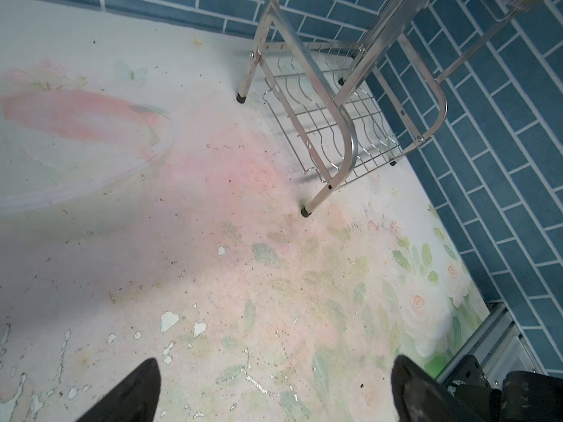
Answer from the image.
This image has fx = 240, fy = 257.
depth reading for the surface at <503, 267> (mm): 554
camera range to the surface at <306, 221> (mm): 395
the surface at <274, 392> range from camera (mm): 275
the surface at <536, 259> distance from viewpoint (mm): 506
the surface at <233, 388> depth (from camera) (mm): 257
camera depth of the surface at <229, 139> (mm): 389
depth reading for the surface at <88, 46> (mm): 343
